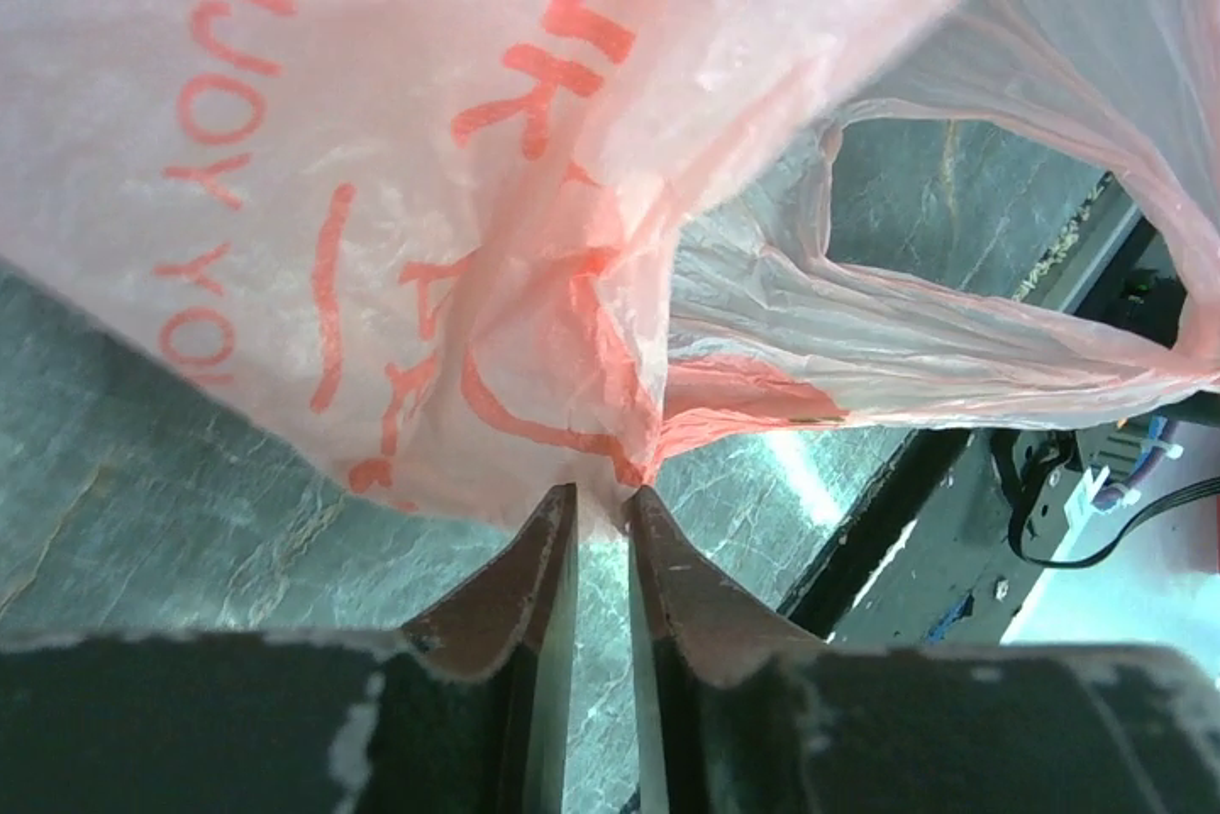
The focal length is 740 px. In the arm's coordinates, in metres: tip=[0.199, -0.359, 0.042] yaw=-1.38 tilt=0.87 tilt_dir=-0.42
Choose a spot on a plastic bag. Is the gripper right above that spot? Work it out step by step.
Plastic bag: at (358, 195)
Going straight down, the gripper lands at: (527, 465)
Gap right in the image ≈ -0.037 m
Gap up in the image ≈ 0.059 m
Image right, in the arm's axes = (cos(yaw), sin(yaw)) = (cos(-1.38), sin(-1.38)) = (0.190, -0.982)
Image up, in the arm's axes = (-sin(yaw), cos(yaw)) = (0.982, 0.190)
Move = gap right × image right + gap up × image up = -0.037 × (0.190, -0.982) + 0.059 × (0.982, 0.190) = (0.051, 0.048) m
Goal = tip + move = (0.199, -0.359) + (0.051, 0.048) = (0.250, -0.311) m
Length of the move = √(0.051² + 0.048²) = 0.070 m
Lined up (within 0.02 m)? 0.070 ≥ 0.02, so no
